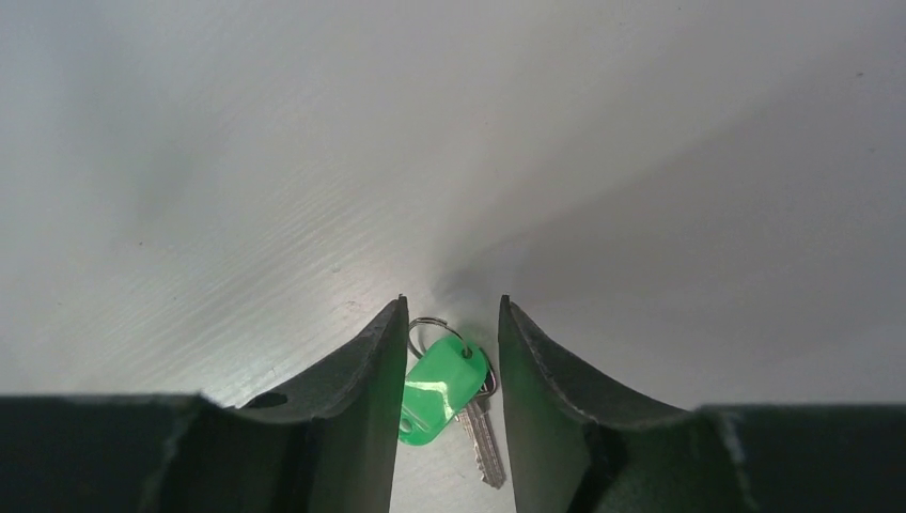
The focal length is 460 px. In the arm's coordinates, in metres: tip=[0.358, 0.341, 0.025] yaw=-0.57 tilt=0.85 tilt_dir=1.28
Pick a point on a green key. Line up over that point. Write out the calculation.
Green key: at (444, 378)
Going straight down, the gripper lands at: (463, 301)
Gap right in the image ≈ -0.004 m
Gap up in the image ≈ -0.026 m
Image right, in the arm's axes = (cos(yaw), sin(yaw)) = (cos(-0.57), sin(-0.57)) = (0.842, -0.540)
Image up, in the arm's axes = (-sin(yaw), cos(yaw)) = (0.540, 0.842)
Move = gap right × image right + gap up × image up = -0.004 × (0.842, -0.540) + (-0.026) × (0.540, 0.842) = (-0.017, -0.020) m
Target = tip + move = (0.358, 0.341) + (-0.017, -0.020) = (0.341, 0.321) m
Distance to move = √((-0.017)² + (-0.020)²) = 0.026 m
Lined up already (within 0.02 m)? 0.026 ≥ 0.02, so no
